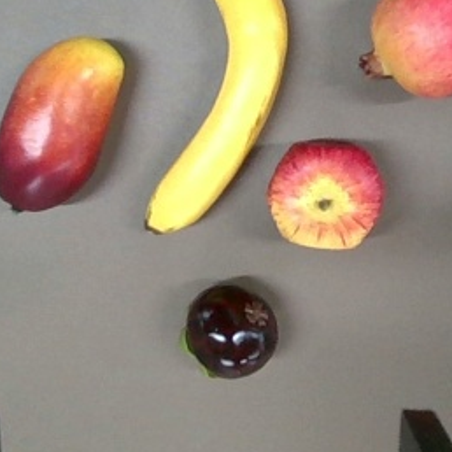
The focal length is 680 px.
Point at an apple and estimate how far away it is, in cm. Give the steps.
Pixel: (328, 184)
Edges: (269, 189), (382, 198)
Apparent span = sqrt((382 - 269)^2 + (198 - 189)^2) = 113 px
Physical span: about 6.6 cm
Distance from the camera = focal length * physical span / apparent span = 680 * 6.6 / 113 = 39.7 cm
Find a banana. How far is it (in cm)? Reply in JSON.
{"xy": [249, 4], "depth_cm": 40.9}
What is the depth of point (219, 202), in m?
0.466
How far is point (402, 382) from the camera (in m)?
0.470
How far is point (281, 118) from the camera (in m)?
0.453
